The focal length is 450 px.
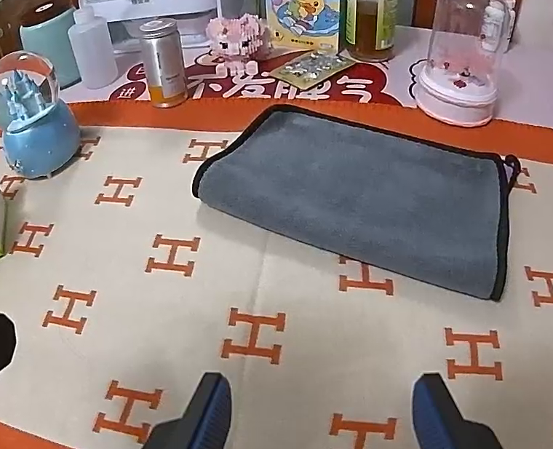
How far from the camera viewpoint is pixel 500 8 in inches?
16.36

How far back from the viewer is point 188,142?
1.687 ft

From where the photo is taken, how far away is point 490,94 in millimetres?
490

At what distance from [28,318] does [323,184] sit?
0.31 metres

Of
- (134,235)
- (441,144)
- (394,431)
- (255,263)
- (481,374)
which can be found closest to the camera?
(394,431)

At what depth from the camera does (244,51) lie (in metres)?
0.59

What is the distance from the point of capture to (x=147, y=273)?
387mm

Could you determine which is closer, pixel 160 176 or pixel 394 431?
pixel 394 431

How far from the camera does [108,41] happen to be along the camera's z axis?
61.3 cm

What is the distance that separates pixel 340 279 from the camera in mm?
369

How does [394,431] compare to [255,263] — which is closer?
[394,431]

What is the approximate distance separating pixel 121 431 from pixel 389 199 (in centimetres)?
31.1

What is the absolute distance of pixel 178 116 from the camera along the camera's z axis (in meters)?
0.56

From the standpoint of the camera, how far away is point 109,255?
0.41 meters

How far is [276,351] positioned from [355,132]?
10.76 inches

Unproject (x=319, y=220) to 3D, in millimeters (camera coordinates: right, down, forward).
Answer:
(37, -4, 390)

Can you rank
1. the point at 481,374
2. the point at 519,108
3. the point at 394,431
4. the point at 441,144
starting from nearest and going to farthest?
the point at 394,431
the point at 481,374
the point at 441,144
the point at 519,108

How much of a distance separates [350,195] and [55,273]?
11.68 inches

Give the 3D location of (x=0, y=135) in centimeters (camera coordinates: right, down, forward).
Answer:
(-42.7, -14.5, 58.4)

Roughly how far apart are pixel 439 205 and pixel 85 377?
1.154ft

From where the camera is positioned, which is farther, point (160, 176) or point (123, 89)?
point (123, 89)

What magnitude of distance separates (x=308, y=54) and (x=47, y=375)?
54.6 centimetres

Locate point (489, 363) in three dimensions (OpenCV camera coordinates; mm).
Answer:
(164, 106, 305)
